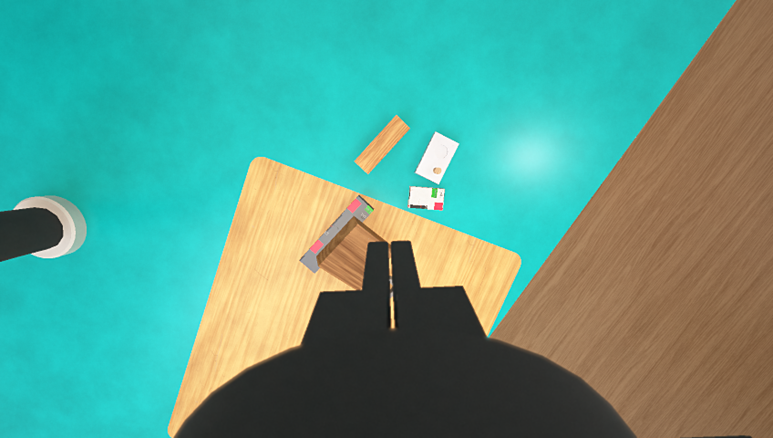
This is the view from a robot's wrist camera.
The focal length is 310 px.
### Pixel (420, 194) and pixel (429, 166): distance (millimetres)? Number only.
43

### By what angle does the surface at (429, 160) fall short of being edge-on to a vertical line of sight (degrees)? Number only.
89

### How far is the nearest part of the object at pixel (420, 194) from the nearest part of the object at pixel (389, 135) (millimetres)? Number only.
57

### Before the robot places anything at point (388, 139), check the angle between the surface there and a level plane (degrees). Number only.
0

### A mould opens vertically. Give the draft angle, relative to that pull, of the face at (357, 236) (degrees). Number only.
68

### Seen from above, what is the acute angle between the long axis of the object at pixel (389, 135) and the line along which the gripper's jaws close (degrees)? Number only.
44

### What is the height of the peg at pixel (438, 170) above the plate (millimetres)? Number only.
16

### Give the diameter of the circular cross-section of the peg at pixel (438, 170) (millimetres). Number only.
10

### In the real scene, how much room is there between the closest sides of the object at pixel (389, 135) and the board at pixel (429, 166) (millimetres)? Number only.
34

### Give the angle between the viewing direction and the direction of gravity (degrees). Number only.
10

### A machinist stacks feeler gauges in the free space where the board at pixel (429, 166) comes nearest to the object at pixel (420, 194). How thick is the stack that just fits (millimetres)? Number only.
6

